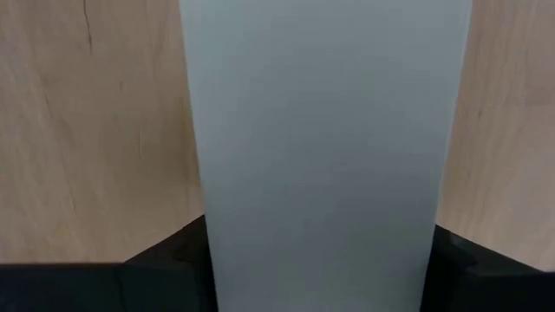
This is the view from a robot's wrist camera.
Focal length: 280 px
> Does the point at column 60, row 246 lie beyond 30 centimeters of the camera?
no
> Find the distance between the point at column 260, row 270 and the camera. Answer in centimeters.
roughly 6.9 centimeters
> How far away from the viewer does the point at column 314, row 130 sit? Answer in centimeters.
roughly 5.8 centimeters
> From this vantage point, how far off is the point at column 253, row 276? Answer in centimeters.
roughly 7.0 centimeters
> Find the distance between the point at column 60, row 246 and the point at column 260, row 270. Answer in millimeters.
roughly 111 millimeters
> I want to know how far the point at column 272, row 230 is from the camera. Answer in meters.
roughly 0.065 meters
